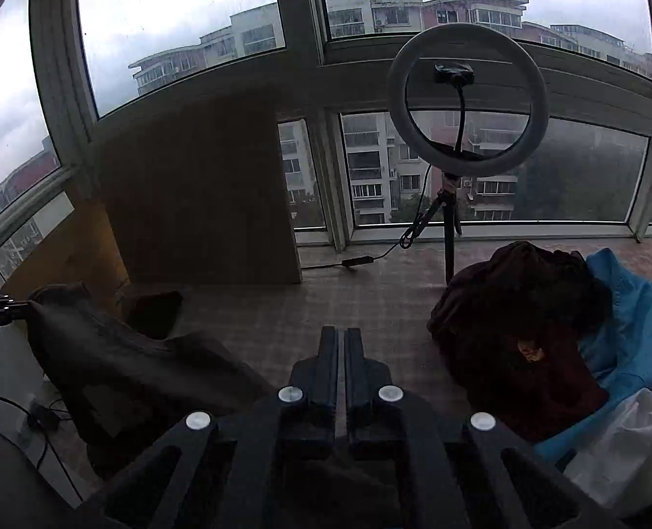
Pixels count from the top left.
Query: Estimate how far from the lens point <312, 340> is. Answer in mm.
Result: 529 millimetres
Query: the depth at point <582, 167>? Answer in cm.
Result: 52.0 centimetres
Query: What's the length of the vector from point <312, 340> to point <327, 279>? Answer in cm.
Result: 16.3 centimetres
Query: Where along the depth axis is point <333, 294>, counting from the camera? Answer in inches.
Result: 24.1 inches
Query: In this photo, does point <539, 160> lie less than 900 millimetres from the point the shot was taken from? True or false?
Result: true
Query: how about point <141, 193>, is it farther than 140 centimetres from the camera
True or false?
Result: false
